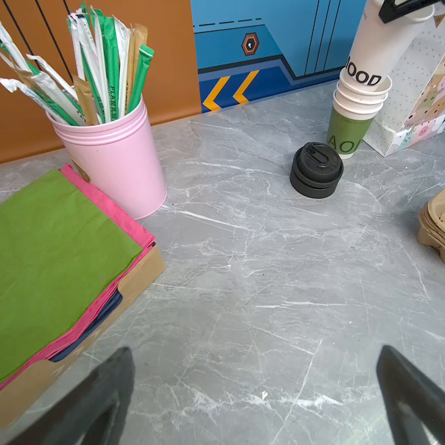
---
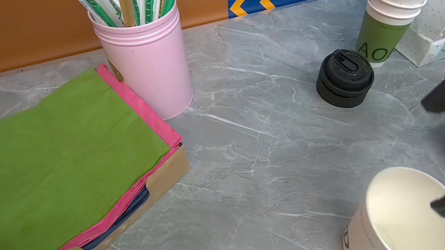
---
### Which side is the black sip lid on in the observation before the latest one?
right

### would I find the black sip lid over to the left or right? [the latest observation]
right

